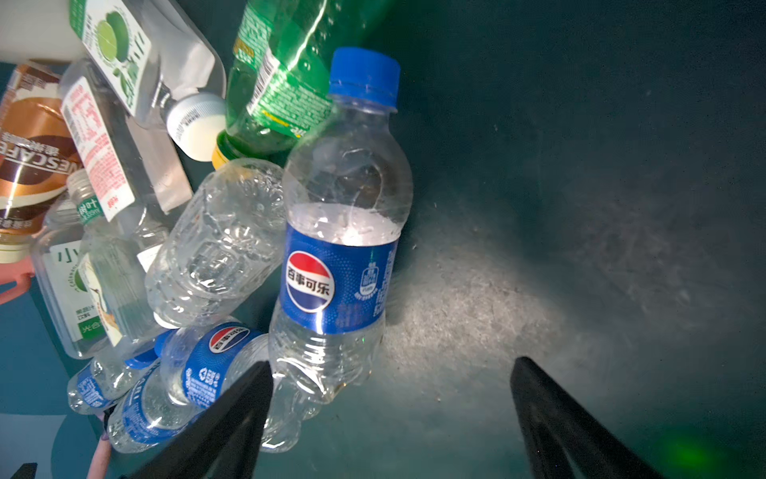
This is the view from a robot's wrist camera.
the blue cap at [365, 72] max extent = 2.8 centimetres
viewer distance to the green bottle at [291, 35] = 11.6 centimetres
